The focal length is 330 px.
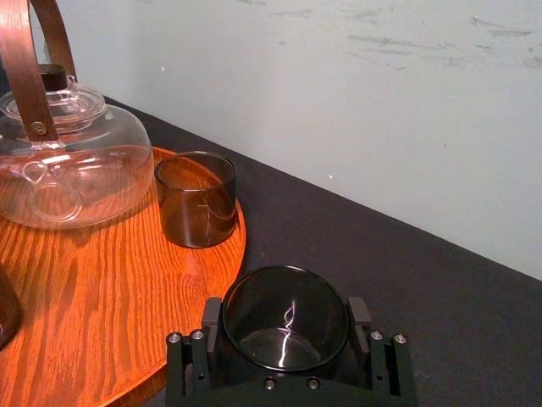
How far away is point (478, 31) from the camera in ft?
0.851

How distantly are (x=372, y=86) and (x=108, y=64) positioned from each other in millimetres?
468

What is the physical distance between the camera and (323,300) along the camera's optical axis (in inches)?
7.50

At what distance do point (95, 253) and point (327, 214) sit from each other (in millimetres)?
222

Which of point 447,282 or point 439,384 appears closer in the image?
point 439,384

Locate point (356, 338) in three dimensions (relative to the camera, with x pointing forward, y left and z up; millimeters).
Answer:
(158, -40, -62)

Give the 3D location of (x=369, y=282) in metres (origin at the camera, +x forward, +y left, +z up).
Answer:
(0.277, -0.081, -0.062)

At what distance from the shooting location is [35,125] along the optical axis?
0.234 m

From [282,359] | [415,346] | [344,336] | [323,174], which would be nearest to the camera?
[344,336]

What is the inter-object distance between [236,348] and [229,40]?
363 millimetres

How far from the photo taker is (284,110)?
394 millimetres

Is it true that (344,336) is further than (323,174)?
No

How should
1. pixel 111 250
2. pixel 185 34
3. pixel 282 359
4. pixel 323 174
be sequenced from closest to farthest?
1. pixel 282 359
2. pixel 111 250
3. pixel 323 174
4. pixel 185 34

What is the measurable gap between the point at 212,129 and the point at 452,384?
0.403 m

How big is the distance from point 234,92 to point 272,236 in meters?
0.213

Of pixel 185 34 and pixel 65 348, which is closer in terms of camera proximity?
pixel 65 348

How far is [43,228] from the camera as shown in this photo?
0.904 ft

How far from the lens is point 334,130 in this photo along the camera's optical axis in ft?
1.201

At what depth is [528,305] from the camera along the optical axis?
0.891ft

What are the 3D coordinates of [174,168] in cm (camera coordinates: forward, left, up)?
(29.5, 8.7, 3.6)

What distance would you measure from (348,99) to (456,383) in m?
0.263

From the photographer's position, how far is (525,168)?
278 mm

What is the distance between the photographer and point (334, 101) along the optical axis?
1.156 ft
